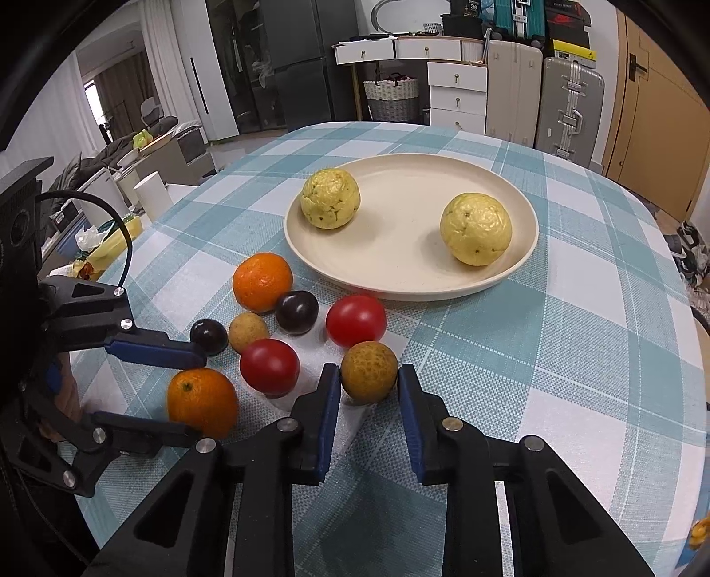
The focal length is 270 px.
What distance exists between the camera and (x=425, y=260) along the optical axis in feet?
0.64

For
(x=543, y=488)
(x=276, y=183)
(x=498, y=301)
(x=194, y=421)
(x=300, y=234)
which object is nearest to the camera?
(x=543, y=488)

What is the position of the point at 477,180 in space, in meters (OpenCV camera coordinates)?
(0.112, -0.129, 0.240)

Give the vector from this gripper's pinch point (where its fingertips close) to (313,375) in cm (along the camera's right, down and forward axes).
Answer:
(-3.2, 0.3, 2.1)

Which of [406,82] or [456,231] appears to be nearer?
[456,231]

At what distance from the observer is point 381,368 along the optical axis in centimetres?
11.7

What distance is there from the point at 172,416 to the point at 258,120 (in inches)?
119.00

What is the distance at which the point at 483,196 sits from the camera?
15.7 cm

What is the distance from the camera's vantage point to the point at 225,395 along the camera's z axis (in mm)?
112

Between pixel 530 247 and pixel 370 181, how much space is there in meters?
0.18

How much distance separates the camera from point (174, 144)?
2.835 feet

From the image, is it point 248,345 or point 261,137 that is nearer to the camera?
point 248,345

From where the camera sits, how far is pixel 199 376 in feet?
0.35

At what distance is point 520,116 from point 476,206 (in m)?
1.65

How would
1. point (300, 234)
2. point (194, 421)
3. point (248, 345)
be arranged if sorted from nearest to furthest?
point (194, 421) < point (248, 345) < point (300, 234)

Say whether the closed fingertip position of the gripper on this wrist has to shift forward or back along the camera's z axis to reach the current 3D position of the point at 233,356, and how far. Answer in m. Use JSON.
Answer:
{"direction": "forward", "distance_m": 0.033}

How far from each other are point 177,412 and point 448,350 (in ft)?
0.47

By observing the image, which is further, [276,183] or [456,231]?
[276,183]

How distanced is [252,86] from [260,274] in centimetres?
288.0

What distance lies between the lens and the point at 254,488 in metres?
0.04

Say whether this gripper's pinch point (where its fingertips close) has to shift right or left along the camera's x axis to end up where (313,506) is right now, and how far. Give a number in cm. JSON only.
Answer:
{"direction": "left", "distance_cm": 2.8}

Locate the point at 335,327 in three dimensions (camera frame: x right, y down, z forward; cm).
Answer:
(-1.7, 1.1, 14.1)

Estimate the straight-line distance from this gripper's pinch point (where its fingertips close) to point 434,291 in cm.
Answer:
5.8

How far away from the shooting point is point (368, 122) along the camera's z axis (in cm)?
48.1

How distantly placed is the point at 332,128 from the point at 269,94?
2269 mm

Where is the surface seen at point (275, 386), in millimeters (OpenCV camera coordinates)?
(-47, 41, 130)

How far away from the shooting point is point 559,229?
21.0cm
